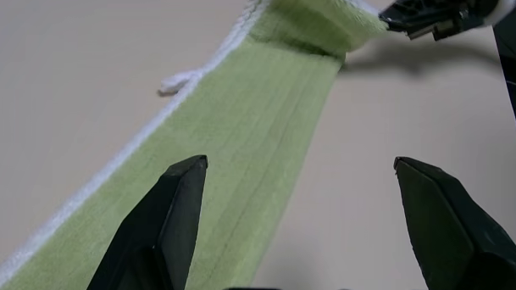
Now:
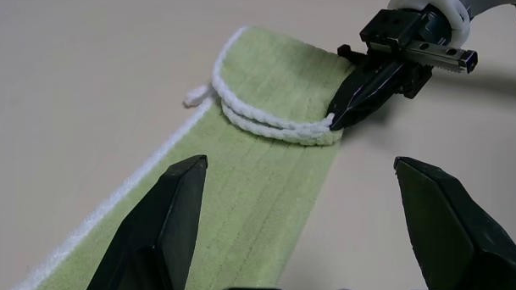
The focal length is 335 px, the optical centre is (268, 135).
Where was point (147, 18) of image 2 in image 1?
[118, 0]
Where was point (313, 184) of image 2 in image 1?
[290, 178]
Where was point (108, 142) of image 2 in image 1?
[76, 133]
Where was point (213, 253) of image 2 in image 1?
hidden
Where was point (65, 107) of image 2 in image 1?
[27, 95]
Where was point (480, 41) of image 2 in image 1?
hidden
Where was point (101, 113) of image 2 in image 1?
[67, 102]
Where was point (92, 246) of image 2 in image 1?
[59, 245]
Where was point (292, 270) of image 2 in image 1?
[268, 265]
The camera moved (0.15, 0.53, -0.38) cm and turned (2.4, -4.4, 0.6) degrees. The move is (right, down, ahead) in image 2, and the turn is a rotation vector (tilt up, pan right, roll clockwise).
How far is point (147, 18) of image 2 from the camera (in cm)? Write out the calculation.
In image 1: (118, 0)
Lens distortion: small
Without the rotation = (118, 0) rotated by (-2.4, 4.4, -0.6) degrees = (149, 21)
Parallax in y = 21 − 18 = 3 px, too small to triangulate
Estimated depth ≈ 41.4 cm
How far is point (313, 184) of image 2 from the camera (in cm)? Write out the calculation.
In image 1: (290, 178)
Lens distortion: small
Without the rotation = (290, 178) rotated by (-2.4, 4.4, -0.6) degrees = (317, 192)
Parallax in y = 192 − 184 = 8 px, too small to triangulate
Estimated depth ≈ 23.8 cm
